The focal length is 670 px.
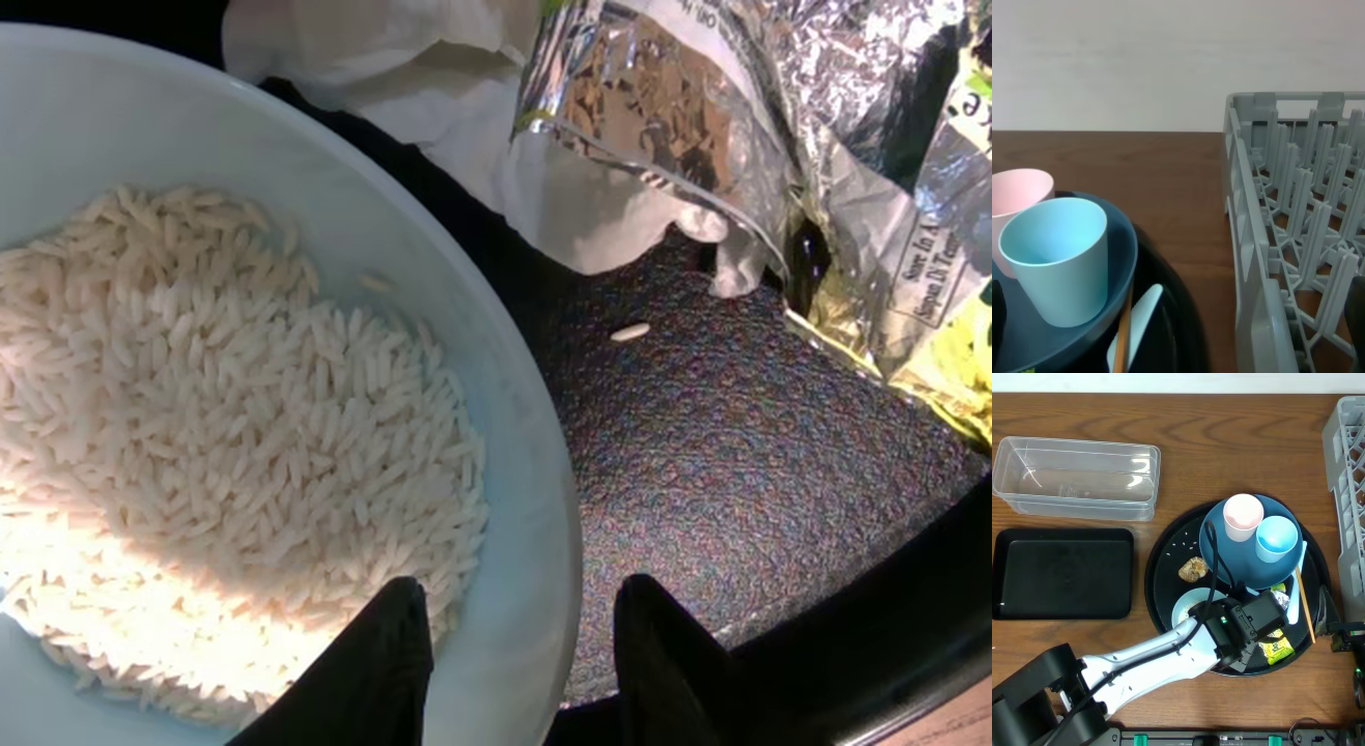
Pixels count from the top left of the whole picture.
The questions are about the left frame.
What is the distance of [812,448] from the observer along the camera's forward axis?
0.124m

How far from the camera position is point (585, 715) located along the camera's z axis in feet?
0.448

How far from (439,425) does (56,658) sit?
0.082 meters

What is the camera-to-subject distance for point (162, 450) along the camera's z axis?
0.109m

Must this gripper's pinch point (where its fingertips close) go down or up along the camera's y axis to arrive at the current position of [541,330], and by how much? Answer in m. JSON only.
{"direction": "up", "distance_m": 0.041}

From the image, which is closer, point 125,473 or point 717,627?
point 125,473

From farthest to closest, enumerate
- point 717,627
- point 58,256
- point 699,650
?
point 717,627 > point 58,256 > point 699,650

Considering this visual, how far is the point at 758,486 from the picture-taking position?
12.6cm

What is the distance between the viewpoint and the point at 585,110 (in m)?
0.070

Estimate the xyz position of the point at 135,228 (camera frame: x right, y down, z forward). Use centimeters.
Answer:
(-5.8, -2.3, 11.0)

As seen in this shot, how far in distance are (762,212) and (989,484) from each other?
3.37 inches

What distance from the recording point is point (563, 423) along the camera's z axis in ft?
0.406

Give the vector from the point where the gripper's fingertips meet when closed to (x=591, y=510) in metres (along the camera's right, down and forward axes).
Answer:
(0.016, -0.008, 0.033)

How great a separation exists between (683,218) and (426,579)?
0.073 m

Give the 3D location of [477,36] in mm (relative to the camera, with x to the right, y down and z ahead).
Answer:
(-3, -44, 88)

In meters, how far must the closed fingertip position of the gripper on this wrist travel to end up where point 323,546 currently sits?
0.036

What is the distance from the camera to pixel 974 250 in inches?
2.88

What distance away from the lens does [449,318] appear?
0.111 m

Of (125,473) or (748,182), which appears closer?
(748,182)

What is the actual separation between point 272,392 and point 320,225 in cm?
2.8

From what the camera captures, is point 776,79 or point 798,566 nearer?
point 776,79

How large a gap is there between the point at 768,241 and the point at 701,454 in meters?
0.054

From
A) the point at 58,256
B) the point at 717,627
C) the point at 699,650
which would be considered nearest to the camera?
the point at 699,650

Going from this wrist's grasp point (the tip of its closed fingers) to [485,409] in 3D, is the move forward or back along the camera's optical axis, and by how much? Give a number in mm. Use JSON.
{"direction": "forward", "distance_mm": 20}

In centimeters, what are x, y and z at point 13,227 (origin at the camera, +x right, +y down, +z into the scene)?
(-7.5, -2.3, 10.7)

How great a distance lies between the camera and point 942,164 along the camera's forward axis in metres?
0.088

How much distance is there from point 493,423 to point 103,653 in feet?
0.269
